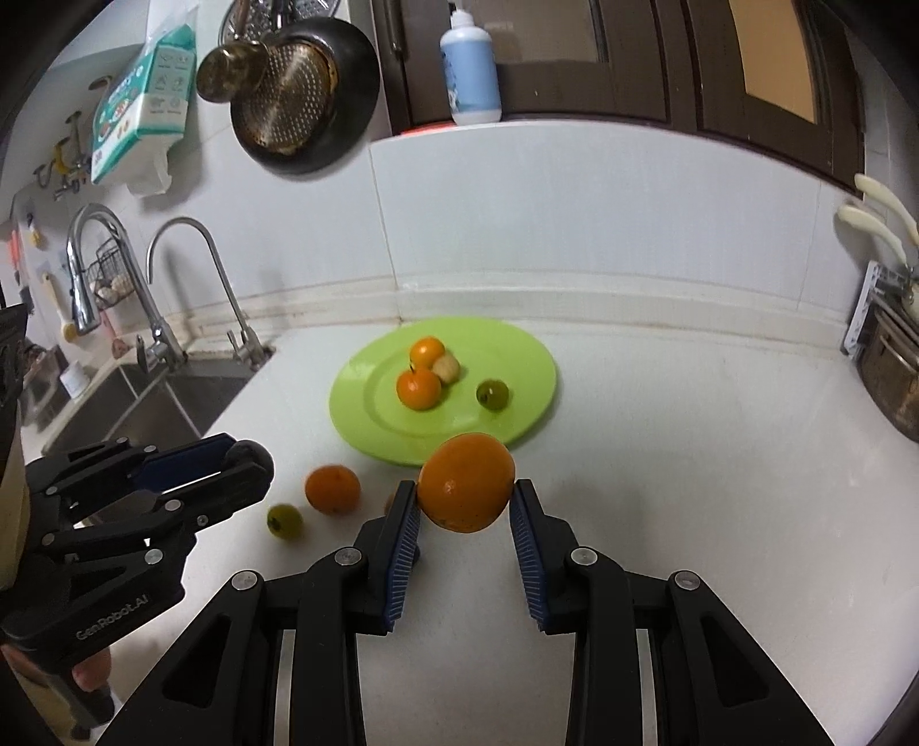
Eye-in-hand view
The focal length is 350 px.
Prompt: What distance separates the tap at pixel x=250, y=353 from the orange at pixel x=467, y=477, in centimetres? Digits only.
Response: 48.3

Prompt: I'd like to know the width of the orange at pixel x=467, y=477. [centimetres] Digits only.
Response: 3.3

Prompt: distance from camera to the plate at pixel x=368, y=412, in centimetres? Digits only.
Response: 32.0

